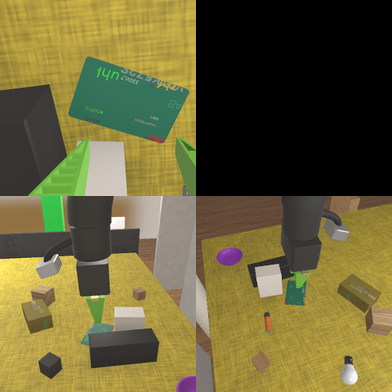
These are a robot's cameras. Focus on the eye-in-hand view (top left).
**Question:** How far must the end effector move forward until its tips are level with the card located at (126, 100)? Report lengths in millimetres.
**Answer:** About 51mm, forward only.

